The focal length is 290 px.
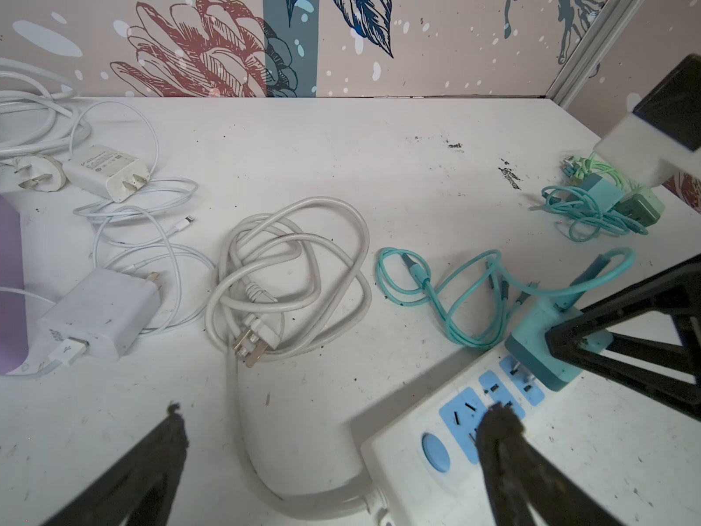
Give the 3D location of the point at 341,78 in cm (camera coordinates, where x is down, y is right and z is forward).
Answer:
(-30.9, -1.7, 52.1)

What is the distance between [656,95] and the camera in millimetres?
140

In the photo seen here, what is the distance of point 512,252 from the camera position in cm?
35.7

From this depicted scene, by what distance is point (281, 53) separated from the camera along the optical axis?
460 millimetres

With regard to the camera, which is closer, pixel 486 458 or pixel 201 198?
pixel 486 458

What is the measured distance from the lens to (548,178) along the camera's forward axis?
471 millimetres

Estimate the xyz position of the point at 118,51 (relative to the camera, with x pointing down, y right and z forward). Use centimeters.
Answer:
(-27.7, -32.5, 38.2)

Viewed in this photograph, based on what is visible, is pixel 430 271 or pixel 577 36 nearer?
pixel 430 271

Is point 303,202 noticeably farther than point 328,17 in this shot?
No

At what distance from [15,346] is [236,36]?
17.45 inches

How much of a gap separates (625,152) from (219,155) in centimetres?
36.7

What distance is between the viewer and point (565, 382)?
0.201 metres

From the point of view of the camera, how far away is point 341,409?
0.220m

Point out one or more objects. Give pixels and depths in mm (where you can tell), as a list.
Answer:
- teal cable (438, 304)
- white cord coil (288, 281)
- teal plug (533, 327): 206 mm

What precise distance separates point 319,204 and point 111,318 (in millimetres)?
219

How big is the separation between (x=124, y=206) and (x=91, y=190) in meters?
0.043

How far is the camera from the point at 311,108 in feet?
1.512

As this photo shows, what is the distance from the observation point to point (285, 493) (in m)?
0.186
